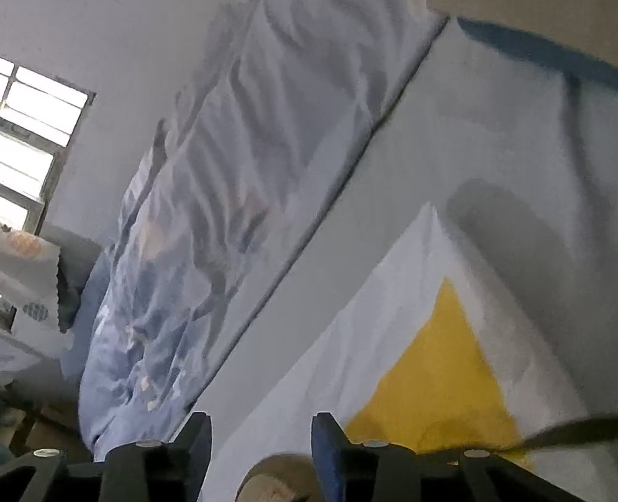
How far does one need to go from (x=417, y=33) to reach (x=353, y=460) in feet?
1.867

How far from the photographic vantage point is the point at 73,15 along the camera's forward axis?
1.105m

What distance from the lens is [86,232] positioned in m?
1.368

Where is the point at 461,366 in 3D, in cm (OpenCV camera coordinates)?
(6.5, 4.7, 18.6)

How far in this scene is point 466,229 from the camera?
0.934 ft

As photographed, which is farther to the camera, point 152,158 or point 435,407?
point 152,158

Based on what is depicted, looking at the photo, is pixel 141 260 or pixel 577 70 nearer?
pixel 577 70

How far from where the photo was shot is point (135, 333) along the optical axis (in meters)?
0.952

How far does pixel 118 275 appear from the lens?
1023 mm

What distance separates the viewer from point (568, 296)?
18.6 cm

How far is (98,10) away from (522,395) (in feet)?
4.556

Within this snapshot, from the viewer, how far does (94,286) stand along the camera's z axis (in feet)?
4.372

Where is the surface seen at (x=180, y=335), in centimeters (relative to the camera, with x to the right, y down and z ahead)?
(-22.6, 14.7, 79.1)

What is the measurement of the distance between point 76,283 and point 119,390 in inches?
20.89

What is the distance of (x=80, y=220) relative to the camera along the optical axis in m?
1.352

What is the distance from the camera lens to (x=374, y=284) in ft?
1.000

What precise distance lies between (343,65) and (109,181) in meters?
0.922

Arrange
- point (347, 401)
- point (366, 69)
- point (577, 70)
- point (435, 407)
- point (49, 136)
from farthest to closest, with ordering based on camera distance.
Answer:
point (49, 136) > point (366, 69) > point (347, 401) > point (577, 70) > point (435, 407)

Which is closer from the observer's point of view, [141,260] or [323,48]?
[323,48]

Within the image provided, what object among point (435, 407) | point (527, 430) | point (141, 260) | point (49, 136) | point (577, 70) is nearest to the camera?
point (527, 430)

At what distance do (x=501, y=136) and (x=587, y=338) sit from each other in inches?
6.84

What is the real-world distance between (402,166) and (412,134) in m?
0.039

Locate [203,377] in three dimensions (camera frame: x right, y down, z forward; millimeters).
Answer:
(-150, 179, 634)
